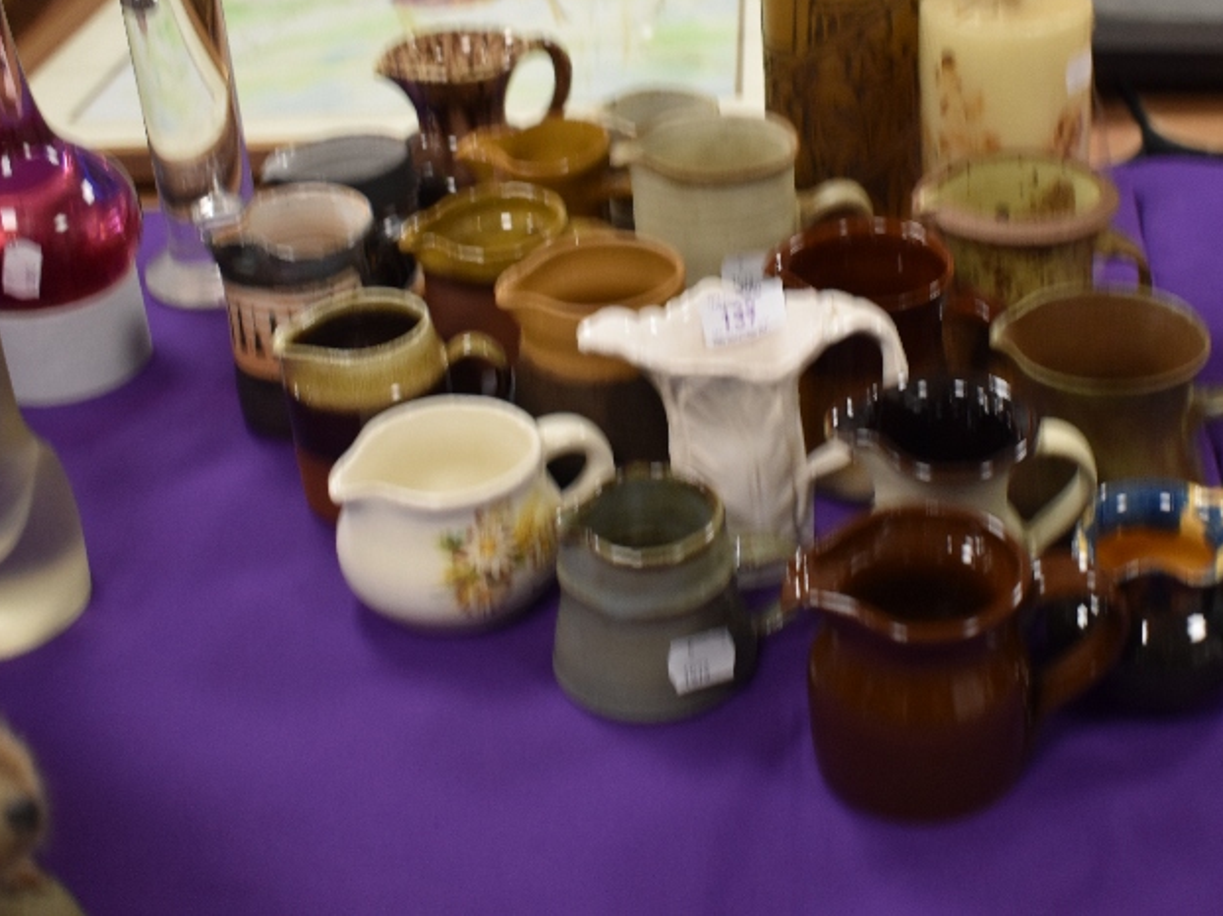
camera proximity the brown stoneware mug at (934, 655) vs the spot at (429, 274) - the brown stoneware mug at (934, 655)
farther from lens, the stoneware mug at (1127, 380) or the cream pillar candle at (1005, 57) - the cream pillar candle
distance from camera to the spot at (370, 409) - 99.7 cm
